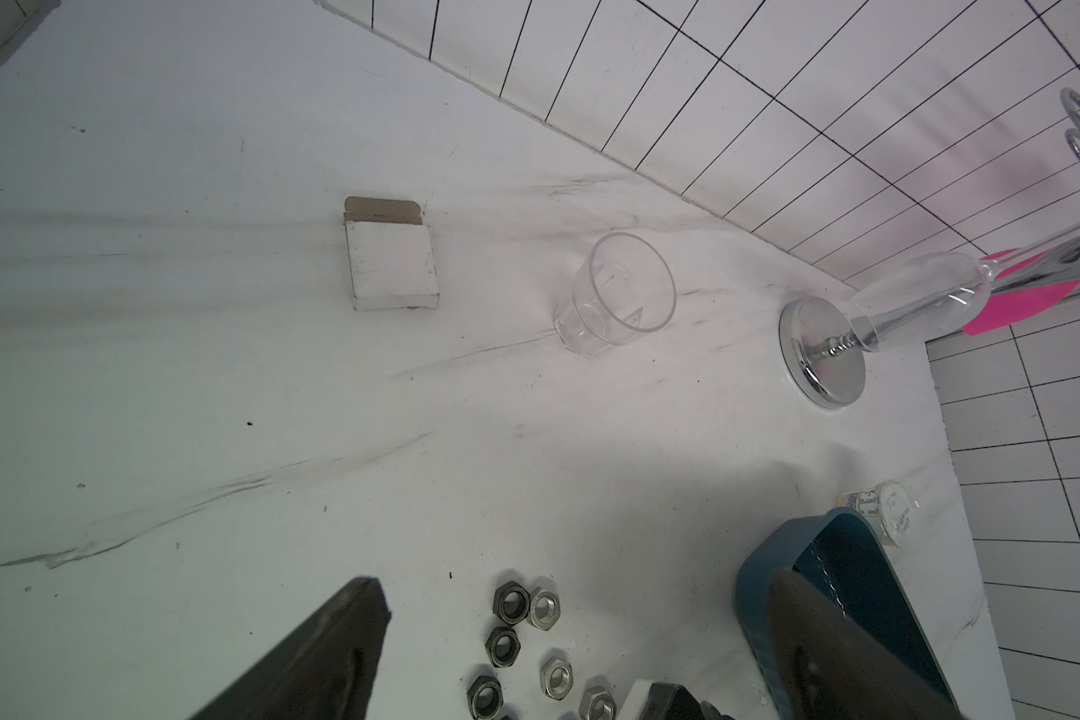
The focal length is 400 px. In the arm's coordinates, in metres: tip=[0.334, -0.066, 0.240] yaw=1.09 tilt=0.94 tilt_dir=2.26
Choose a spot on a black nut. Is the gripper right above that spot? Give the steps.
Black nut: at (501, 643)
Going straight down, the gripper lands at: (409, 550)
Error right in the picture ≈ 0.070 m
Error up in the picture ≈ -0.058 m
Picture right, in the arm's axes = (cos(yaw), sin(yaw)) = (cos(1.09), sin(1.09)) = (0.462, 0.887)
Picture up, in the arm's axes = (-sin(yaw), cos(yaw)) = (-0.887, 0.462)
Move = error right × picture right + error up × picture up = 0.070 × (0.462, 0.887) + (-0.058) × (-0.887, 0.462) = (0.084, 0.035) m
Target = tip + move = (0.334, -0.066) + (0.084, 0.035) = (0.418, -0.031) m
Distance to move = √(0.084² + 0.035²) = 0.091 m
Lined up (within 0.02 m)? 0.091 ≥ 0.02, so no
